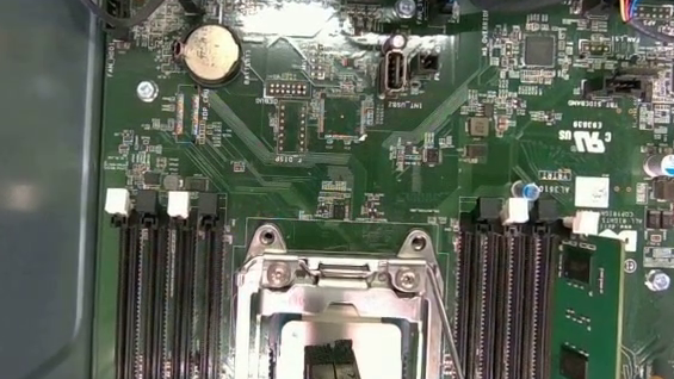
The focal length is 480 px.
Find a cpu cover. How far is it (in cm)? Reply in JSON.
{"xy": [335, 286], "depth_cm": 16.9}
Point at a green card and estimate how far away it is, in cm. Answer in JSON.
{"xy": [586, 346], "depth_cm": 15.5}
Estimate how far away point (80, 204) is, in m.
0.17
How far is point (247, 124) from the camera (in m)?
0.17
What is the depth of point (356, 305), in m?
0.17
